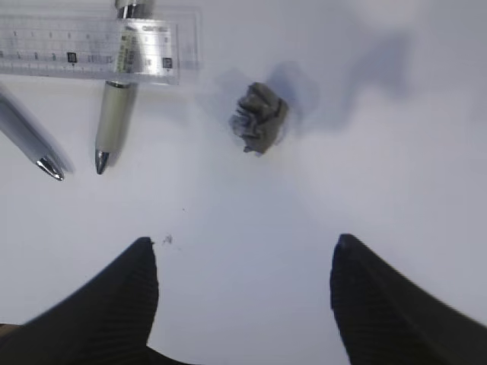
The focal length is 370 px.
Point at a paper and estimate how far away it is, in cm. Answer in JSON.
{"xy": [260, 115], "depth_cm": 17.0}
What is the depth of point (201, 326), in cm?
24.8
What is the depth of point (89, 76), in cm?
19.4
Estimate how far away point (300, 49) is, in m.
0.181
